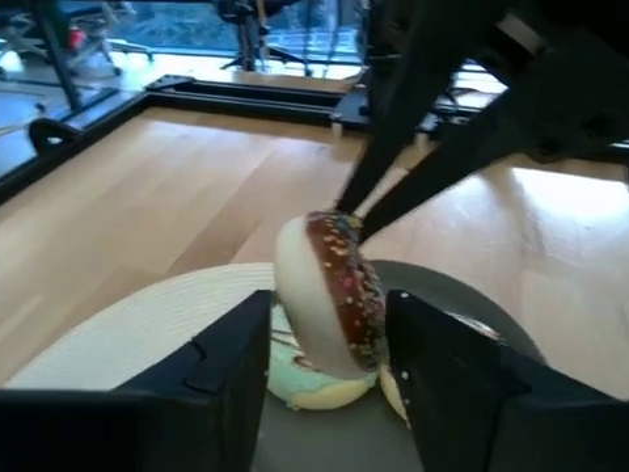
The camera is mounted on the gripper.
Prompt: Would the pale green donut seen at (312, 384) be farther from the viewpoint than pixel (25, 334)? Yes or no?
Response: no

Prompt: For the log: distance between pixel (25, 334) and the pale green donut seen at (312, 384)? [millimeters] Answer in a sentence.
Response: That's roughly 234 mm.

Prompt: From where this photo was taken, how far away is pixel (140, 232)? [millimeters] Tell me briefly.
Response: Maybe 421 mm.

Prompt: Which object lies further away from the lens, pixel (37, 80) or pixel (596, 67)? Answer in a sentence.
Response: Pixel (37, 80) lies farther out.

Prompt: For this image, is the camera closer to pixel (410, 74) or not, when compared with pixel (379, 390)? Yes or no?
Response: yes

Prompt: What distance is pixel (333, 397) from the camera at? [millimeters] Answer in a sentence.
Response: The depth is 242 mm.

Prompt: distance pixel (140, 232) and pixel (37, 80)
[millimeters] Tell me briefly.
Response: 4608 mm

